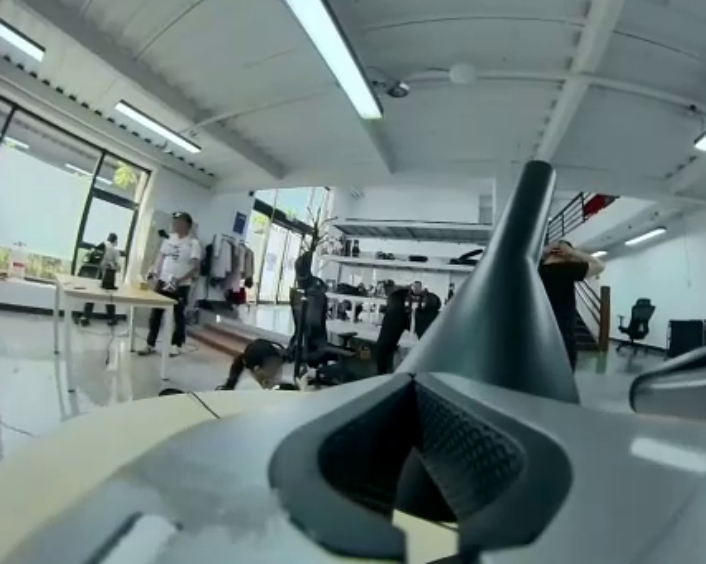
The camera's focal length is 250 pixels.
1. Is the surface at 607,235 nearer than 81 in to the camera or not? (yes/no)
No.
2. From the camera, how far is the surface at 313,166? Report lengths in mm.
3085 mm.
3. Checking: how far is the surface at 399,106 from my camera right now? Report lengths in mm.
1727 mm.
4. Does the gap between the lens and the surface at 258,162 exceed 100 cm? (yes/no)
Yes.
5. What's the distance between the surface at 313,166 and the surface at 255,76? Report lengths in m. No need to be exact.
1.50 m.
